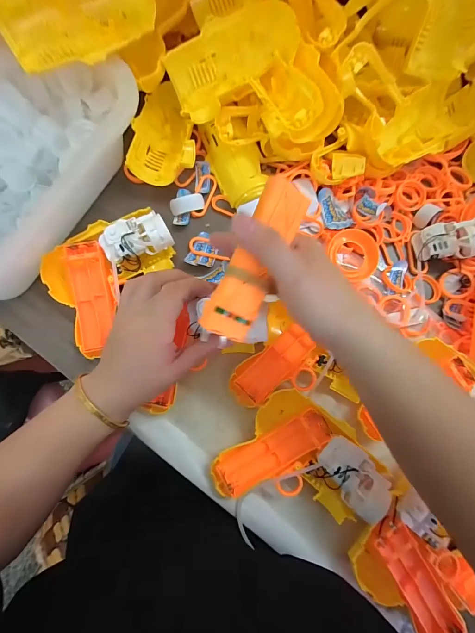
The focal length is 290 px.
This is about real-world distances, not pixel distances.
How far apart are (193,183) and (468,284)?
13.25 inches

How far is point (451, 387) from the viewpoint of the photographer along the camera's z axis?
7.33 inches

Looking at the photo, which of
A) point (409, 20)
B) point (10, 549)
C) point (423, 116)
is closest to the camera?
point (10, 549)

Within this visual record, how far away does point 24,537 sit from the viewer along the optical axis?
244 millimetres

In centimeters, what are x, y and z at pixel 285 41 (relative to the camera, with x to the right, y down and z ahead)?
(4.6, -26.6, 28.5)

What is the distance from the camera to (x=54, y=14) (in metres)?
0.262

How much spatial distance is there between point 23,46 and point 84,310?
24.0 cm

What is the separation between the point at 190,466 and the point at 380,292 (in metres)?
0.275

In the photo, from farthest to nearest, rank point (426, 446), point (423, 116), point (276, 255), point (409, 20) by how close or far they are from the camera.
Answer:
point (423, 116), point (409, 20), point (426, 446), point (276, 255)

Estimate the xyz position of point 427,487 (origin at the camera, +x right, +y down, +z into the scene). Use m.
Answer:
(0.131, 0.118, 0.202)

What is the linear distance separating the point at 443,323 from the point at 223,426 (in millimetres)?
263

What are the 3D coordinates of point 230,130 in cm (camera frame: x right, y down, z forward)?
(-0.8, -20.1, 31.8)

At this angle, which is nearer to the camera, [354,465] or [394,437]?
[394,437]

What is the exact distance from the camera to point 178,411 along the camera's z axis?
0.307m

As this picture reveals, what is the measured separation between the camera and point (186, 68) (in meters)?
0.306

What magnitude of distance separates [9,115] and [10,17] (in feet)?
0.246

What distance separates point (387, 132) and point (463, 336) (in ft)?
0.796

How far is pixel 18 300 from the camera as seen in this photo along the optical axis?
1.052 ft

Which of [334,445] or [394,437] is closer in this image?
[394,437]

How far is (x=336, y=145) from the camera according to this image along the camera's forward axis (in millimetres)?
324

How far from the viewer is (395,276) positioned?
0.329 m

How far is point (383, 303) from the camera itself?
1.070 ft
